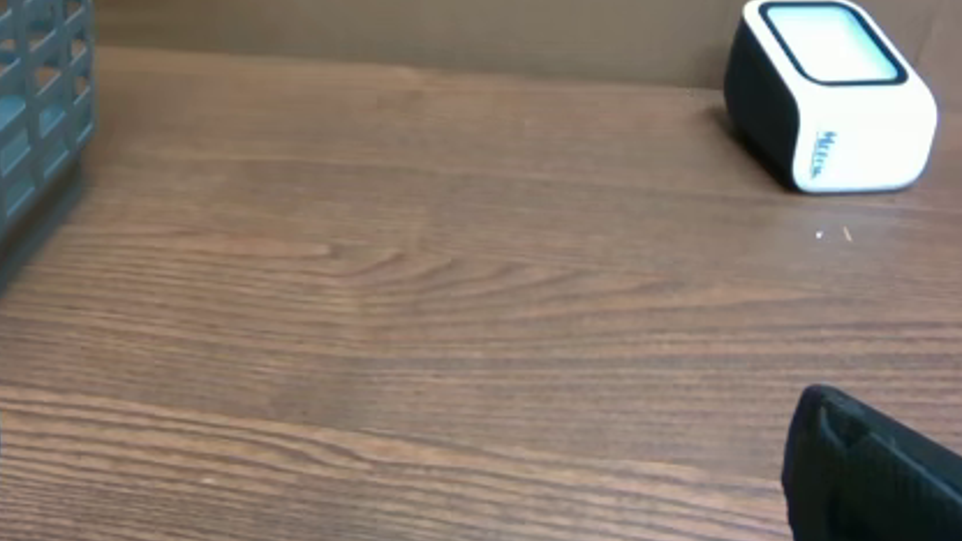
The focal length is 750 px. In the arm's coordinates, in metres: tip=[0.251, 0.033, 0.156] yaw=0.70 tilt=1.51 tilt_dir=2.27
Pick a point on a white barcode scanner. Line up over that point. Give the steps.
White barcode scanner: pixel (831, 105)
Spot straight below the gripper: below the image
Offset right in the image: about 0.268 m
Offset up in the image: about 0.330 m
Image right, in the arm's axes = (cos(yaw), sin(yaw)) = (cos(0.70), sin(0.70)) = (0.765, 0.644)
Image up, in the arm's axes = (-sin(yaw), cos(yaw)) = (-0.644, 0.765)
Move = offset right * image right + offset up * image up = 0.268 * (0.765, 0.644) + 0.330 * (-0.644, 0.765) = (-0.008, 0.425) m
Goal = tip + move = (0.251, 0.033) + (-0.008, 0.425) = (0.243, 0.458) m
Length of the move = sqrt((-0.008)^2 + 0.425^2) = 0.425 m
Already lined up (within 0.02 m)? 0.425 >= 0.02, so no
